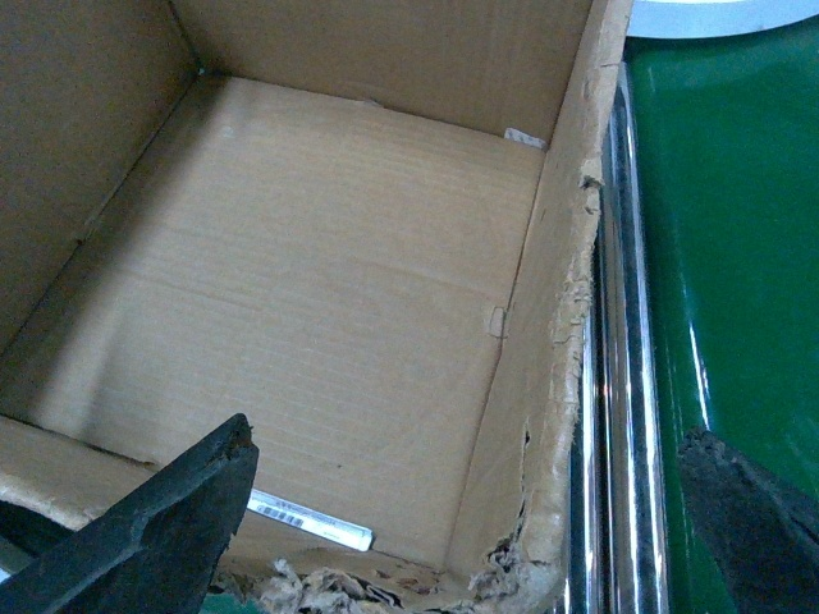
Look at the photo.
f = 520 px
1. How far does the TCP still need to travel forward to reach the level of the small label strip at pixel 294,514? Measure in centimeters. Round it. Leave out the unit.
11
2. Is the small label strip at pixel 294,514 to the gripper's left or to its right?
left
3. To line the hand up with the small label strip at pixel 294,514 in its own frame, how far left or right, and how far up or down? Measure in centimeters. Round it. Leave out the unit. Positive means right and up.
-8, -16
